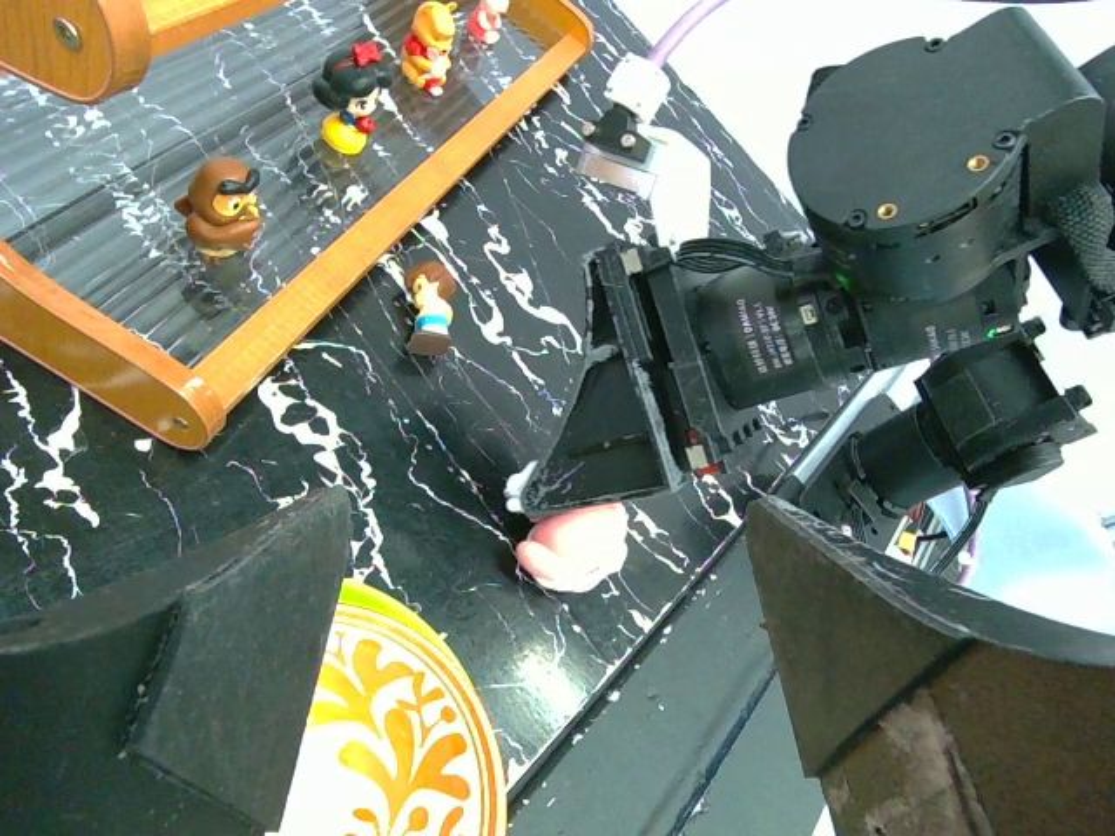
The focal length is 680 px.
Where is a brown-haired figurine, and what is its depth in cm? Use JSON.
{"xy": [431, 286], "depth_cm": 35.5}
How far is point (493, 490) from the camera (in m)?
0.336
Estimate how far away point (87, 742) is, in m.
0.064
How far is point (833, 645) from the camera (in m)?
0.105
